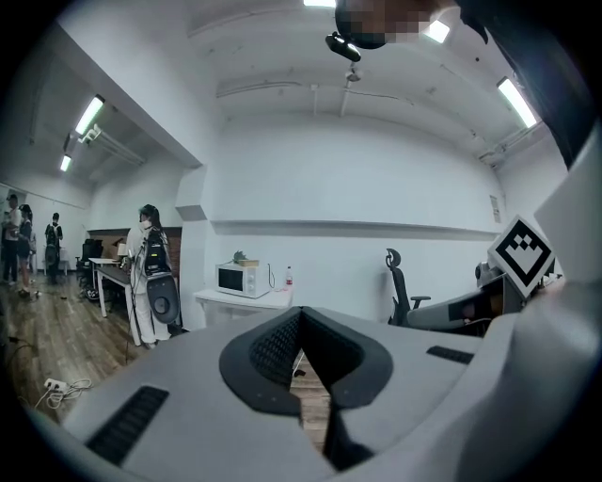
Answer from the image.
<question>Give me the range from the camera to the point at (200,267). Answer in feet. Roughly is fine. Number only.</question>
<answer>5</answer>
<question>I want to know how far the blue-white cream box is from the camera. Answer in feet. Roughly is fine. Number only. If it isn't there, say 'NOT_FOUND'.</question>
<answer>NOT_FOUND</answer>
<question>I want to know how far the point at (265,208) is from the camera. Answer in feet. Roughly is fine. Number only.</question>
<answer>5</answer>
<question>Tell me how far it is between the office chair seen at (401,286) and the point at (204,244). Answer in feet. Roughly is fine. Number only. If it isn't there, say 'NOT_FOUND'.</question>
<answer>7</answer>
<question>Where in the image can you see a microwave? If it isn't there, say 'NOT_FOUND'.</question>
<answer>(242,281)</answer>
